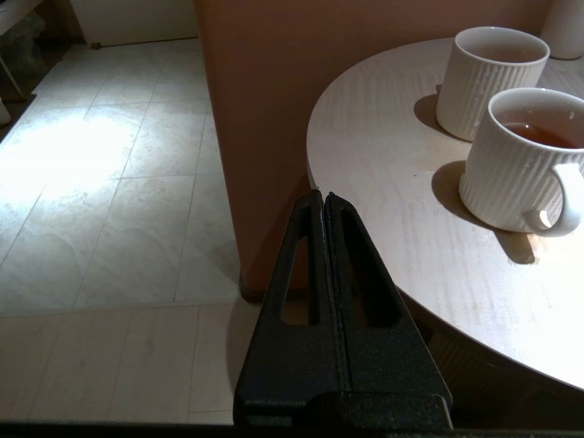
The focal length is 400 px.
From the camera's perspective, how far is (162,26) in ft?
8.476

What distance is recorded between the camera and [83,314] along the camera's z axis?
1.190m

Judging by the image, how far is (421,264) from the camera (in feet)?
1.068

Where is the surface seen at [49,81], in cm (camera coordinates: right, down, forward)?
(-138.7, -78.5, 222.5)

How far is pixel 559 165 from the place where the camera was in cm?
29.2

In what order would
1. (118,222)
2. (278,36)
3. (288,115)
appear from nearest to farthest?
(278,36) → (288,115) → (118,222)

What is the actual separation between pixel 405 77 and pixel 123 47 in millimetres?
2508

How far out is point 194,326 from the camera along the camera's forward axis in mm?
1144

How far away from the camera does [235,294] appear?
121.3 cm

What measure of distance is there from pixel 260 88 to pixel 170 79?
5.617 feet

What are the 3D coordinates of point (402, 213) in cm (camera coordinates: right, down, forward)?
(10.2, -0.5, 36.7)

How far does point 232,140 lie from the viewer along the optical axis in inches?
30.50

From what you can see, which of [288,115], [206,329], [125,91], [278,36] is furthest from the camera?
[125,91]

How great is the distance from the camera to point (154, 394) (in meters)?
1.016

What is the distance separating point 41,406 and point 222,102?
0.927 meters

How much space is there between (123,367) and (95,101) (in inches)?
60.72

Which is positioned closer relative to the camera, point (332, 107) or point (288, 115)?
point (332, 107)

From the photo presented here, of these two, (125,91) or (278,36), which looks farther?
(125,91)

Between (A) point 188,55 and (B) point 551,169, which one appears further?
(A) point 188,55

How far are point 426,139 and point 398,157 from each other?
5.0cm

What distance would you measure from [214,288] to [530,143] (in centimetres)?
106.5

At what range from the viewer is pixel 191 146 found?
1.753 metres

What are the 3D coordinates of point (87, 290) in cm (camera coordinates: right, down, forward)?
(-65.6, 22.9, 124.7)
